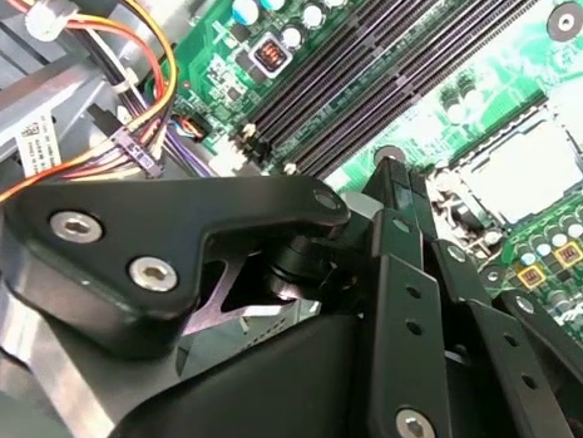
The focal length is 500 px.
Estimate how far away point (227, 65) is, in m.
0.173
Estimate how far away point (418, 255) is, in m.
0.120
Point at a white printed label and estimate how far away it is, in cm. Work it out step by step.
Location: (36, 141)
Edges: (31, 120), (44, 169)
Apparent span = √((44 - 31)² + (169 - 120)²) = 51 px
True span ≈ 1.6 cm
Depth = focal length · true span / apparent span = 500 · 1.6 / 51 = 15.7 cm
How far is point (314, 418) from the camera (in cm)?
7.1
